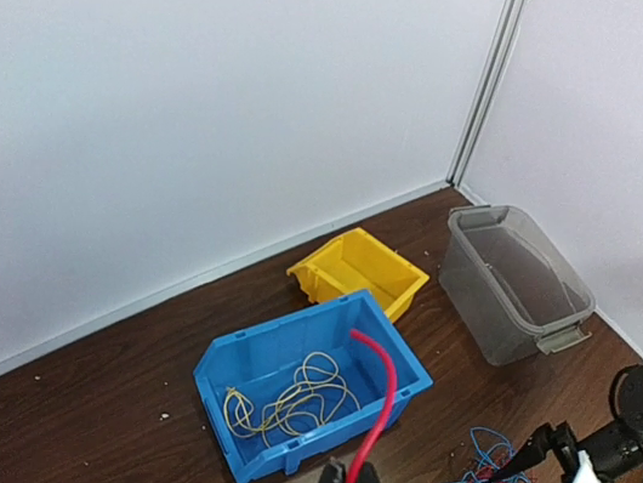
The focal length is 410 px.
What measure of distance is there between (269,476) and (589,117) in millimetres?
790

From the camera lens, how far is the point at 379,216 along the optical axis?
808mm

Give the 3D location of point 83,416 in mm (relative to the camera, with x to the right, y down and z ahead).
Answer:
(-324, 228, 450)

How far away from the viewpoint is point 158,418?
468 mm

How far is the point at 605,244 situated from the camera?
67.5 cm

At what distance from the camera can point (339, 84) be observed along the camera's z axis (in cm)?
58.7

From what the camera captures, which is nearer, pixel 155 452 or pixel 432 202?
pixel 155 452

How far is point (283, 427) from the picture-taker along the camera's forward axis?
0.473 meters

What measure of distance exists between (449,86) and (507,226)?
29.7cm

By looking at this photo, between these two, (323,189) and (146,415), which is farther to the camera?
(323,189)

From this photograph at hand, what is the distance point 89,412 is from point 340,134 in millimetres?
566

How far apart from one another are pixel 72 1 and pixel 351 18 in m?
0.362

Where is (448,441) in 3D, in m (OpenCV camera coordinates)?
(0.169, 0.267, 0.483)

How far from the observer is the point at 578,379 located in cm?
56.2

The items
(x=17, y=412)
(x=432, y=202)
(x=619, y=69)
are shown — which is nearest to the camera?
(x=17, y=412)

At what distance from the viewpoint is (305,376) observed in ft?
1.741

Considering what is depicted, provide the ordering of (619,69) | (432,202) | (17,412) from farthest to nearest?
(432,202)
(619,69)
(17,412)

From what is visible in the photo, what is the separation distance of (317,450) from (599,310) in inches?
25.90

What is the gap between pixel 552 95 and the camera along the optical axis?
0.677 metres

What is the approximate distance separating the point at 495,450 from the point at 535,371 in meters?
0.164

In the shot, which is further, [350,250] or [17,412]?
[350,250]

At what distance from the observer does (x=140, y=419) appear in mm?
464

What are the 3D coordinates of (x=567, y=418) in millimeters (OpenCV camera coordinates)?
(379, 269, 510)
